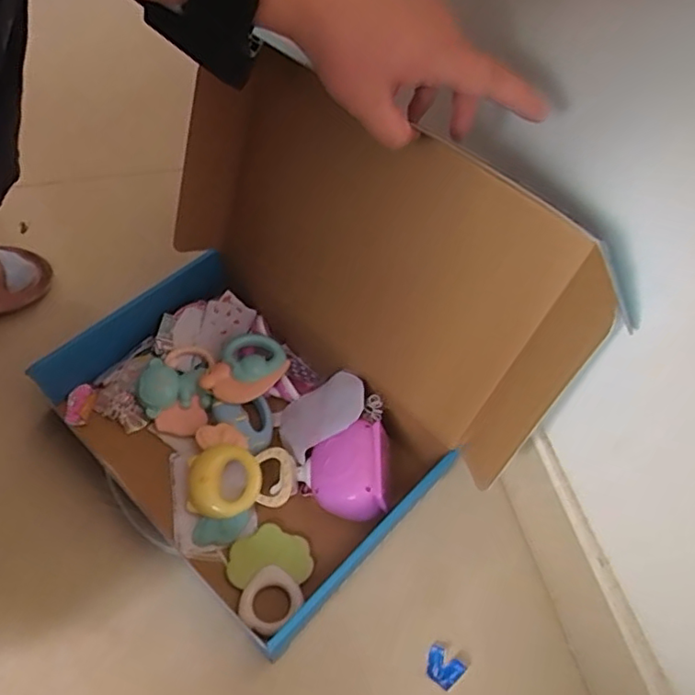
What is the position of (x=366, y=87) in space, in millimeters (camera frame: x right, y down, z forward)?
(11, -148, 338)

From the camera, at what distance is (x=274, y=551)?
0.528m

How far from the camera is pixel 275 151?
1.883 feet

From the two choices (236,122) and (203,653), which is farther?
(236,122)

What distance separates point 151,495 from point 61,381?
0.153 meters

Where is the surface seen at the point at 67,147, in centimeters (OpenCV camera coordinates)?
(-36.7, -26.2, 78.0)

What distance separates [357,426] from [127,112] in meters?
0.517

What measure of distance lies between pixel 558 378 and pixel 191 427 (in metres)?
0.349

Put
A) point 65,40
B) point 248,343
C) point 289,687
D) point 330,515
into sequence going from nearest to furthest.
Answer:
point 289,687 < point 330,515 < point 248,343 < point 65,40

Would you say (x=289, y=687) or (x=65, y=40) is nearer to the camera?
(x=289, y=687)

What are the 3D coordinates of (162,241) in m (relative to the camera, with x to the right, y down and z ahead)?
(-0.250, -0.143, 0.802)

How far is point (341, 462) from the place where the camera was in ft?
1.724

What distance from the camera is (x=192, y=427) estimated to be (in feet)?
1.940

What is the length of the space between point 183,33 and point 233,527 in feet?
1.294

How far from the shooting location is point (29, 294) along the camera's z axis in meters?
0.651

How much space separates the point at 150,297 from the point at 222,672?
36.2cm

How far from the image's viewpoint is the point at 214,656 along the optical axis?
0.500m

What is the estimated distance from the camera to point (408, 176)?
1.603ft

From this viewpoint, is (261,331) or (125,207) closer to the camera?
(261,331)

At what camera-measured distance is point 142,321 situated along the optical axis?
62.8 centimetres

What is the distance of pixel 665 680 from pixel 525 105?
39.4 cm

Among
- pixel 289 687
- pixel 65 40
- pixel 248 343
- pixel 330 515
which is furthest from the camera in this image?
pixel 65 40

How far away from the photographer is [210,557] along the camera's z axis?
1.716ft
